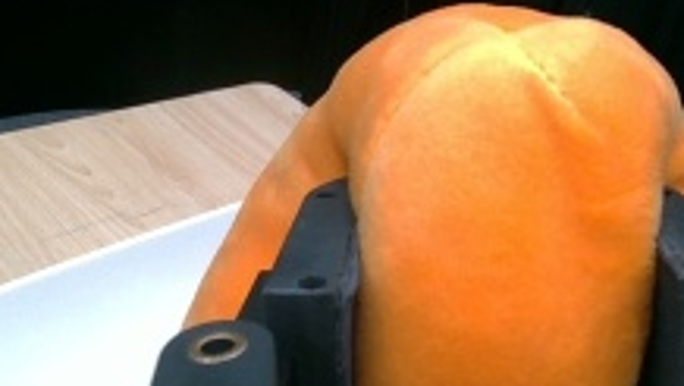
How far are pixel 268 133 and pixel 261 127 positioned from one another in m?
0.014

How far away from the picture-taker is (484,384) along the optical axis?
0.073m

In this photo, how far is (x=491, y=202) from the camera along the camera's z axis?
0.246 ft

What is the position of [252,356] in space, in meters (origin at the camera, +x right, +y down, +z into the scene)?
(-0.008, 0.015, 0.067)

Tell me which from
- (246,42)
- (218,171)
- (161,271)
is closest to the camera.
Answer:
(161,271)

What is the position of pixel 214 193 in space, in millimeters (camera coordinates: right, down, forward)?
(-104, 0, 590)

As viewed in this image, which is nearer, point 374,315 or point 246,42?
point 374,315

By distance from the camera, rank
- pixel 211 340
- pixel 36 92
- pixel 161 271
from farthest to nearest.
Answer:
pixel 36 92 > pixel 161 271 > pixel 211 340

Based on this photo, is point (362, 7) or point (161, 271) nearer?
point (161, 271)

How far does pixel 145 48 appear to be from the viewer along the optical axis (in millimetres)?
1370

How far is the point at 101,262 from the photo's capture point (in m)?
0.288

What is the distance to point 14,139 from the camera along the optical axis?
615mm

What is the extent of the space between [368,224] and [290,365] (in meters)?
0.018

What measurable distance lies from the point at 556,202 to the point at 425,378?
24mm

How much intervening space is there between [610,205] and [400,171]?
2.5 centimetres

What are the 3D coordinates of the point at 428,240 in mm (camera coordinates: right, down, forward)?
(10, 5, 75)

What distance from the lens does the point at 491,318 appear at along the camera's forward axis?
73mm

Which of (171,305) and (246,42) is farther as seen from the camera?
(246,42)

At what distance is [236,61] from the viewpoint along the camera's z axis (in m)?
1.523

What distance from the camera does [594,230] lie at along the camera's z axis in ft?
0.246

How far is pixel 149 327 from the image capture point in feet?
1.066

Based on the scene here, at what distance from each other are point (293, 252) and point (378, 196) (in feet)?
0.038
